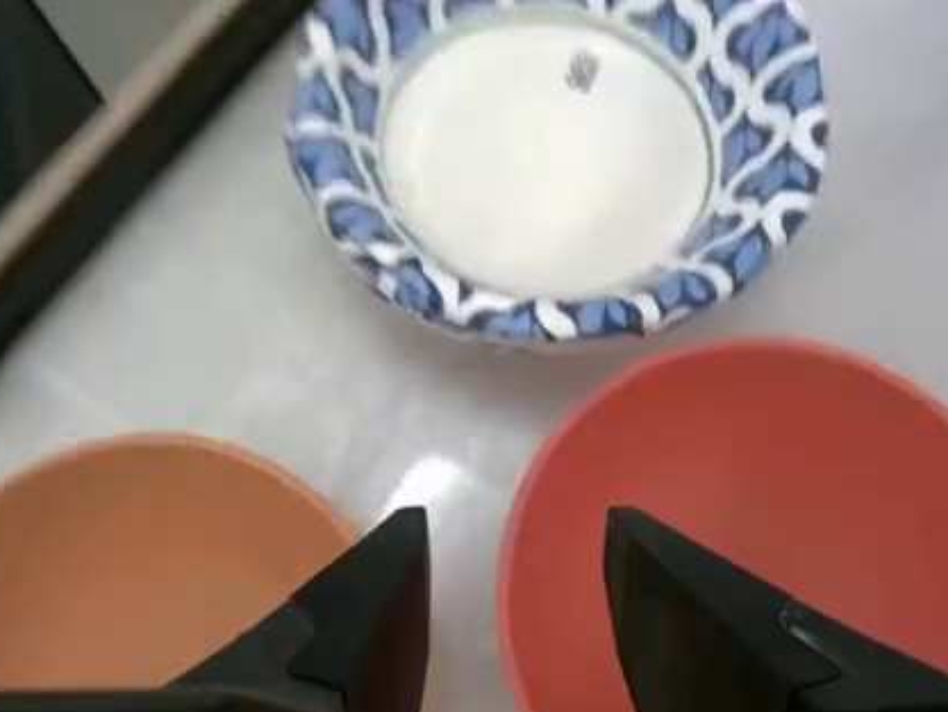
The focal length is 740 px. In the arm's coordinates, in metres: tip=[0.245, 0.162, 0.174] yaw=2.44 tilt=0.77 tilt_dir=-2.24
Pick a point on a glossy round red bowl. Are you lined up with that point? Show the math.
Glossy round red bowl: pixel (805, 524)
Going straight down, the gripper lands at: (501, 626)
Offset right in the image: about 0.105 m
Offset up in the image: about 0.039 m
Image right, in the arm's axes = (cos(yaw), sin(yaw)) = (cos(2.44), sin(2.44)) = (-0.764, 0.645)
Image up, in the arm's axes = (-sin(yaw), cos(yaw)) = (-0.645, -0.764)
Move = offset right * image right + offset up * image up = 0.105 * (-0.764, 0.645) + 0.039 * (-0.645, -0.764) = (-0.105, 0.038) m
Target = tip + move = (0.245, 0.162) + (-0.105, 0.038) = (0.140, 0.200) m
Distance to move = sqrt((-0.105)^2 + 0.038^2) = 0.112 m
Lined up (within 0.02 m)? 0.112 >= 0.02, so no
